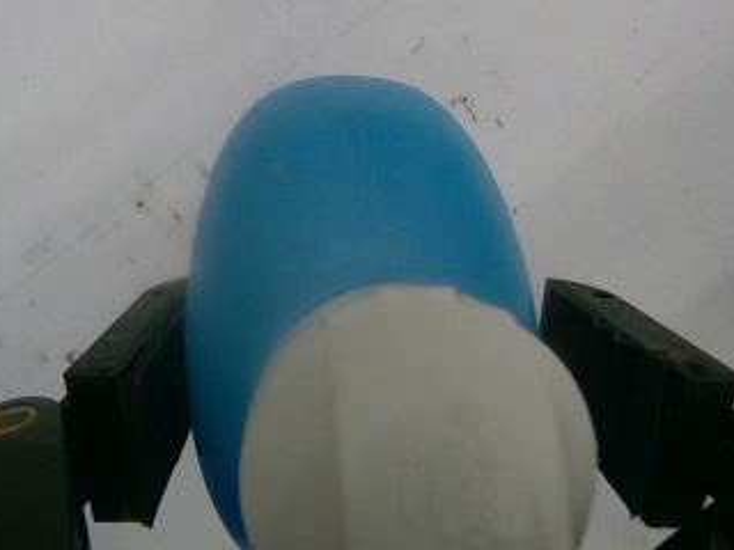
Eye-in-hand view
**Question:** So how far away from us is pixel (698, 106) in this picture in cm? Digits only.
**Answer:** 25.5

**Question:** From the camera, how far is pixel (81, 113) in cm? Digits only.
**Answer:** 20.6

**Question:** What's the distance to pixel (17, 30) from the camera position in cm? Digits only.
**Answer:** 19.9

**Question:** Determine the additional camera distance of pixel (303, 35) over pixel (721, 402). Use cm. Digits only.
**Answer:** 15.0

